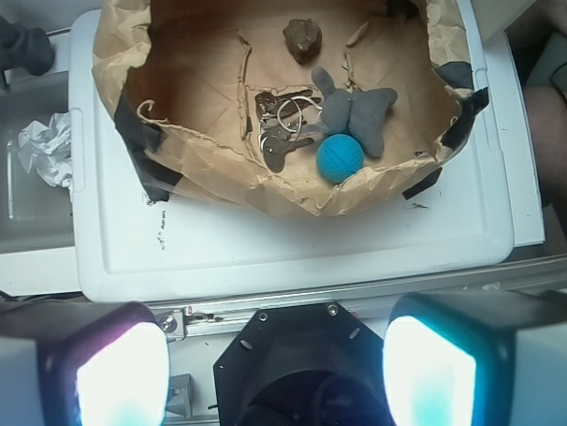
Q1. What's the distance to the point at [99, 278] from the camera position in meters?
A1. 0.278 m.

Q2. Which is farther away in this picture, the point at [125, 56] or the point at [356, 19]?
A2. The point at [356, 19].

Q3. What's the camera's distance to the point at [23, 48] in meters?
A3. 0.270 m.

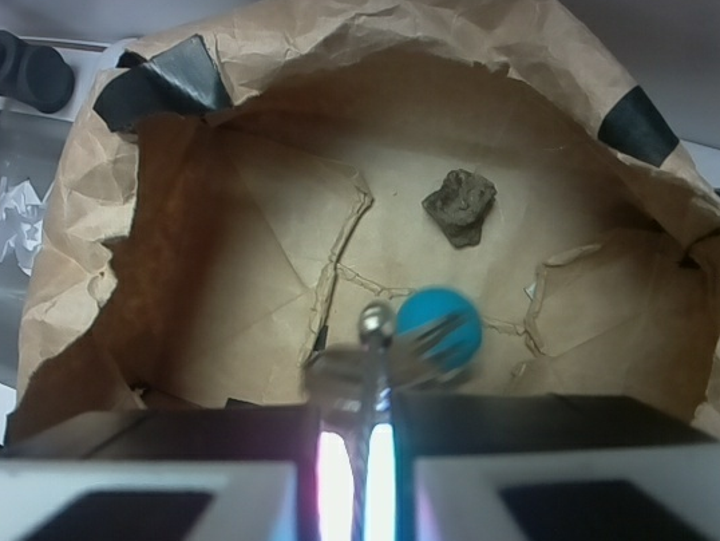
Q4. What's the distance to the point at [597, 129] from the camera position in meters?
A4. 0.124 m.

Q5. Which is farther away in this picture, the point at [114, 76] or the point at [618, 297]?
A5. The point at [618, 297].

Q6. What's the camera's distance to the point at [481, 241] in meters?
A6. 0.229 m.

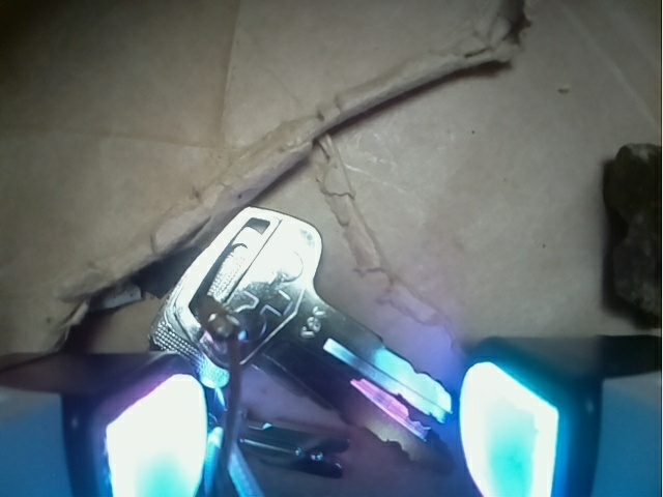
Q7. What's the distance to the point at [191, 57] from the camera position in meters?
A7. 0.067 m.

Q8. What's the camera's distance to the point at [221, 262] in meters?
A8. 0.065 m.

